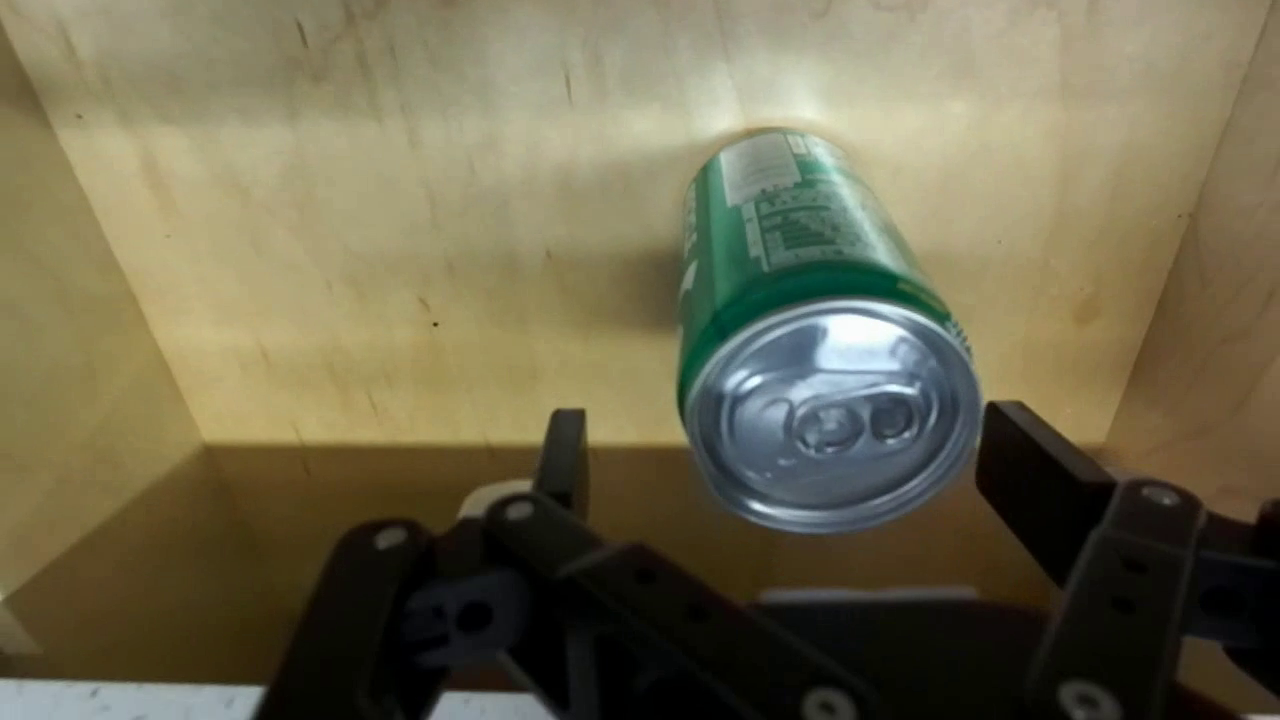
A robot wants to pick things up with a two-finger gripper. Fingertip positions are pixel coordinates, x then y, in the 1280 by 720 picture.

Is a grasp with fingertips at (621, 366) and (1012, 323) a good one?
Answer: Yes

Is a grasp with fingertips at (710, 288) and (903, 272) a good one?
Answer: No

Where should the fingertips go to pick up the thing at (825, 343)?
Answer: [[647, 382], [996, 302]]

